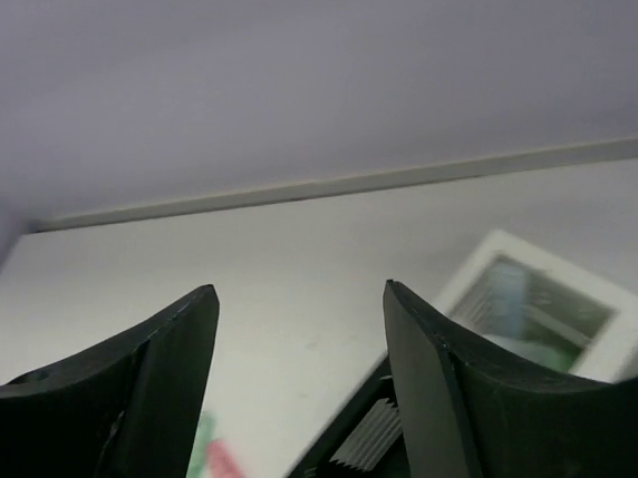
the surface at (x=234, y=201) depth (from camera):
24.8 in
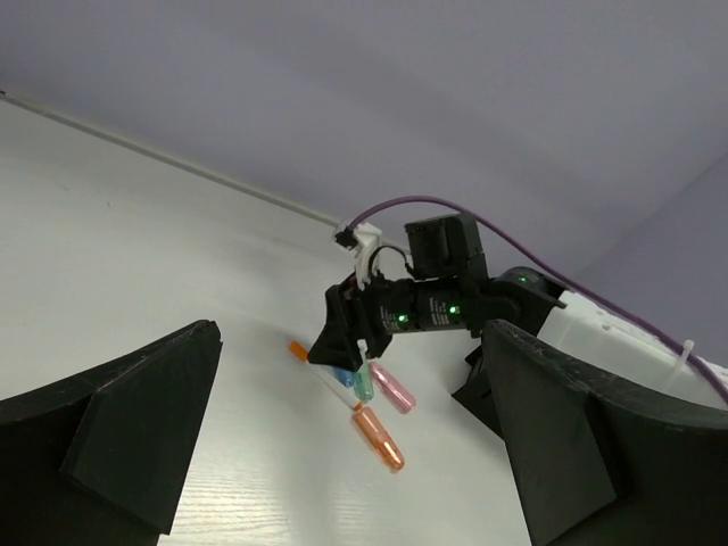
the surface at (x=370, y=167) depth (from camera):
31.4 in
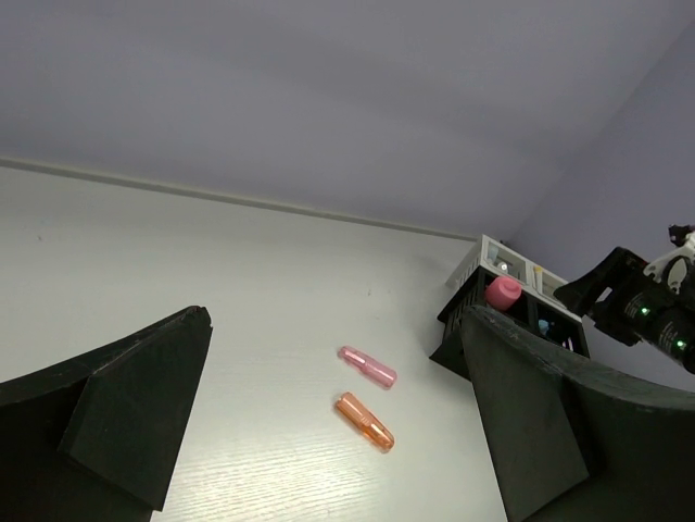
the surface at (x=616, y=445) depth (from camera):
2.5 in
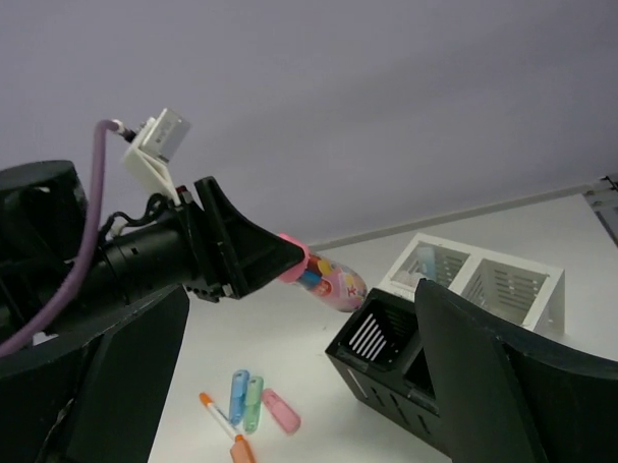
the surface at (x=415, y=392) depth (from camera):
15.7 in
